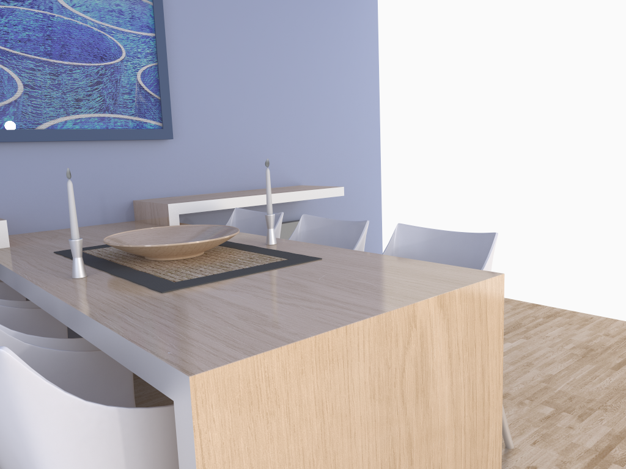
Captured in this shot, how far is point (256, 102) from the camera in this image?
3728mm

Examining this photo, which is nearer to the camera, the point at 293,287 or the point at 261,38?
the point at 293,287

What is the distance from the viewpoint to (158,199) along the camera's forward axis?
10.4 ft

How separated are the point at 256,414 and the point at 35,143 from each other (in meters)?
2.42

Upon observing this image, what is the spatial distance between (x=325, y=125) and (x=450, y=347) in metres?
2.98

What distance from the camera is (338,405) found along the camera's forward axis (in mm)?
1159

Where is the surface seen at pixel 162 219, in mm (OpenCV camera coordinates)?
(-821, -82, 2953)

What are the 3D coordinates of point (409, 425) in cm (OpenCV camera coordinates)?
(24, 47, 133)

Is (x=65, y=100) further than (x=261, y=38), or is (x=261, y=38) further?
(x=261, y=38)

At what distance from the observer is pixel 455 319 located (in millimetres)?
1415

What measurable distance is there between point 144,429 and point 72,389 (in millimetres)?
448

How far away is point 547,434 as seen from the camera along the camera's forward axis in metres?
2.04

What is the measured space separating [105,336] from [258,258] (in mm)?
773

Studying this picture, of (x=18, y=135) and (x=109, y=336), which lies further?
(x=18, y=135)

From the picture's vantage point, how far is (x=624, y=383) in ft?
7.99

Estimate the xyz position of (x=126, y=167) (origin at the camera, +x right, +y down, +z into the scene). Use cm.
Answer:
(-109, -40, 318)

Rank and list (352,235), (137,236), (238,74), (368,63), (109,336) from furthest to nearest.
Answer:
(368,63), (238,74), (352,235), (137,236), (109,336)

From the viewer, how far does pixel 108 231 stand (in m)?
2.82

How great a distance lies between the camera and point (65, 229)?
2.94 metres

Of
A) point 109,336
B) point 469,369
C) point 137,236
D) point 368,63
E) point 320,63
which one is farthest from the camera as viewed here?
point 368,63

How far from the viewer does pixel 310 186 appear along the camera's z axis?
3.87m

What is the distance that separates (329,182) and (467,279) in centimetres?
280

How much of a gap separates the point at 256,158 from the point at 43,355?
2.60 meters
